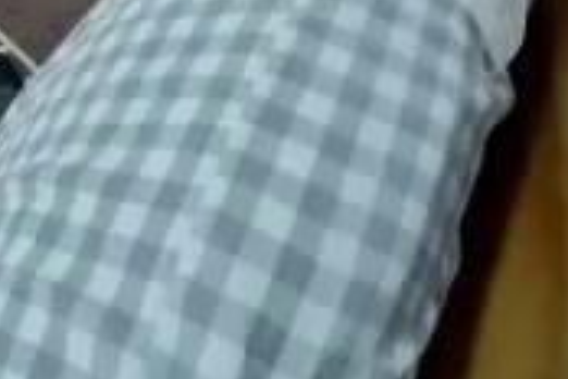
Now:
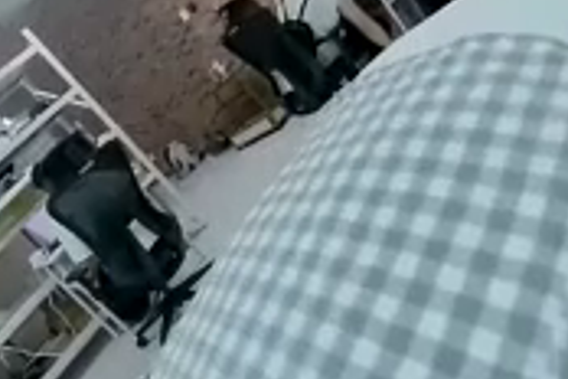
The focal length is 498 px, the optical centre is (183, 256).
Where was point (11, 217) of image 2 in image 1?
out of view
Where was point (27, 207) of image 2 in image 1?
out of view
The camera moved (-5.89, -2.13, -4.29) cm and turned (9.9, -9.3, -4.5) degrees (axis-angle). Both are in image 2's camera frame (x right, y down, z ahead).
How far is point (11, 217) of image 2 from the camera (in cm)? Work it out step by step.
In image 1: out of view, so can't triangulate
Depth by eye ~ 277.0 cm
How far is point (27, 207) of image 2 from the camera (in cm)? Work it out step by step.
In image 1: out of view, so can't triangulate
Depth by eye ~ 280.6 cm
